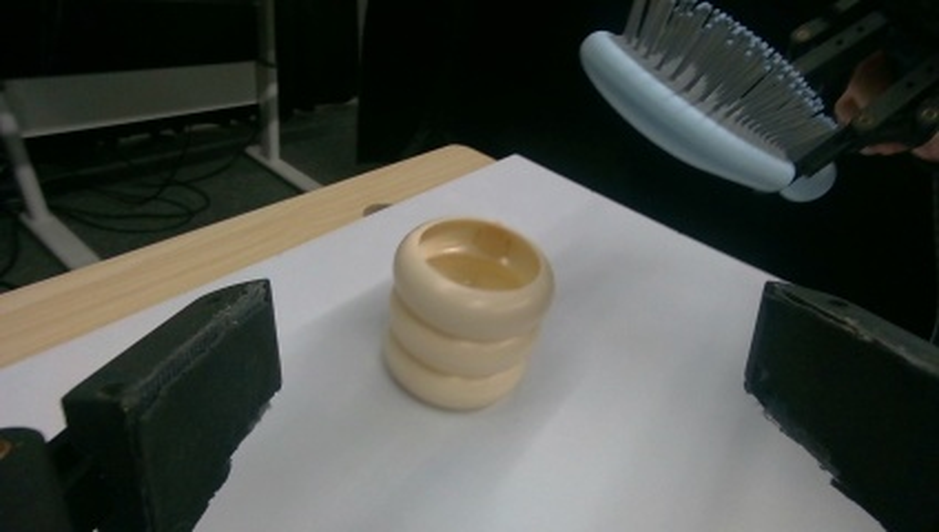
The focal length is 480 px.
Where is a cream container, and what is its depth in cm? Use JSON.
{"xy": [494, 311], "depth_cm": 27.0}
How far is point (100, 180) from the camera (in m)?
1.559
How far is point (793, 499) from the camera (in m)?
0.322
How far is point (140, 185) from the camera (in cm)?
158.4
